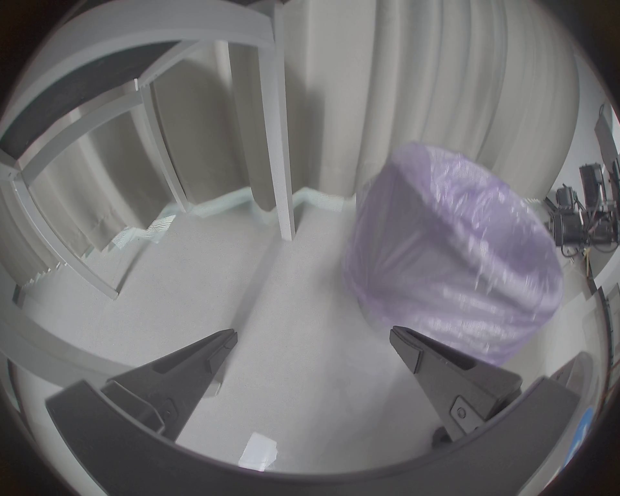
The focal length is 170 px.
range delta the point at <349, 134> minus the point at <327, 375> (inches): 4.5
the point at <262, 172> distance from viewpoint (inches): 13.3
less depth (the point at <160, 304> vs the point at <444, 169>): point at <444, 169>
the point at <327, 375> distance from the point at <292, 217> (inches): 11.5
